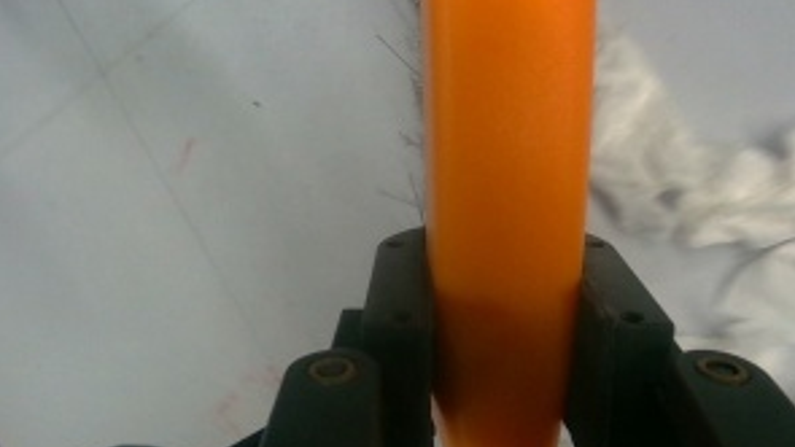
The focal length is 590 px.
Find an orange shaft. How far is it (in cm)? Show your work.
Pixel: (510, 192)
Edge pixels: (427, 245), (583, 245)
Size in the image = 583 - 427 = 156 px
True size ~ 2.3 cm
Depth = focal length * true size / size in the image = 590 * 2.3 / 156 = 8.7 cm
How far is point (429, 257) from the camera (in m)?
0.091
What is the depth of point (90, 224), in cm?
19.4
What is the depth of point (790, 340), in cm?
15.1
